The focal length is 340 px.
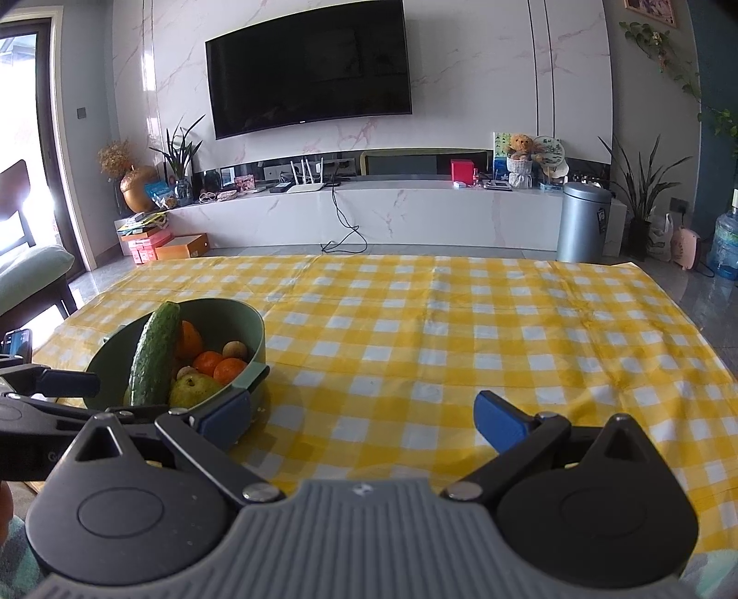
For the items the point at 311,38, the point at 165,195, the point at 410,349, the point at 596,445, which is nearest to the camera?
the point at 596,445

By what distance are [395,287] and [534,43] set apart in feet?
6.000

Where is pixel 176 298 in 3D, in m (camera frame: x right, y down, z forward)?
(-0.336, -0.021, 0.559)

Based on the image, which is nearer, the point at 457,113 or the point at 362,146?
the point at 457,113

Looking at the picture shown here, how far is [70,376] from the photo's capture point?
16.7 centimetres

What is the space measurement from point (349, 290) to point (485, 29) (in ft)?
5.916

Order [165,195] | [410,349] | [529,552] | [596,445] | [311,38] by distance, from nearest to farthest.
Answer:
1. [529,552]
2. [596,445]
3. [410,349]
4. [311,38]
5. [165,195]

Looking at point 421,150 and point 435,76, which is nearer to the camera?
point 435,76

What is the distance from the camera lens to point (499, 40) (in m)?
1.328

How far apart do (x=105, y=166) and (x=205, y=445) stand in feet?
9.110

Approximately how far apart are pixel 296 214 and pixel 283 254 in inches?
9.18

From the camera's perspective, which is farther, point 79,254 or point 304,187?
point 79,254

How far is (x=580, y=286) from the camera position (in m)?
0.487

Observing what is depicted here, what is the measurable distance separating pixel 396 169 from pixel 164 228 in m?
1.554

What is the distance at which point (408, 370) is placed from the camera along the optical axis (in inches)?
14.21

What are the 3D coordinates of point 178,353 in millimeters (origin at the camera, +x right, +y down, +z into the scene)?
(-202, 47, 338)

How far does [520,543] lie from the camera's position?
41mm

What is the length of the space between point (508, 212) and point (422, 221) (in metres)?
0.453

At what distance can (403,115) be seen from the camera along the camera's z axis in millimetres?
1679

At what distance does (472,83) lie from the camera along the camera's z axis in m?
1.501

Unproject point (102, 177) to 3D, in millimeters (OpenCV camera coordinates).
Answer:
(-2086, -1059, 2021)

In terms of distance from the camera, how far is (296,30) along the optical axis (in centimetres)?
141.2

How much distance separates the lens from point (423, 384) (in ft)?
1.112
